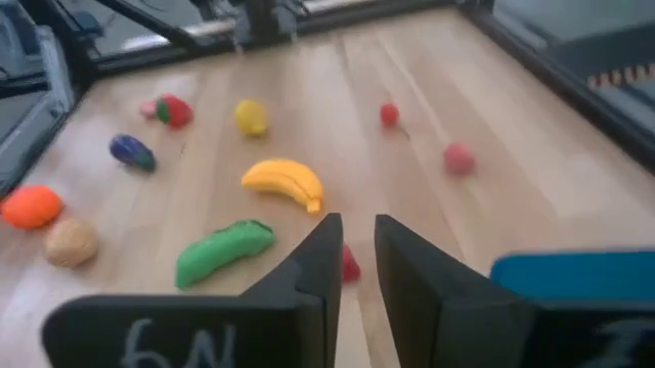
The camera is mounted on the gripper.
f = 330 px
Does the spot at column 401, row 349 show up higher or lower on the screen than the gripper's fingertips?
lower

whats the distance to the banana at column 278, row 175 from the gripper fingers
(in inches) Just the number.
9.5

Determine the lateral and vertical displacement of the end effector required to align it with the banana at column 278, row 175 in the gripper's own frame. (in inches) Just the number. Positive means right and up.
-2.3, -2.3

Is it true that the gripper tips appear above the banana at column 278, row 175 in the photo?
no

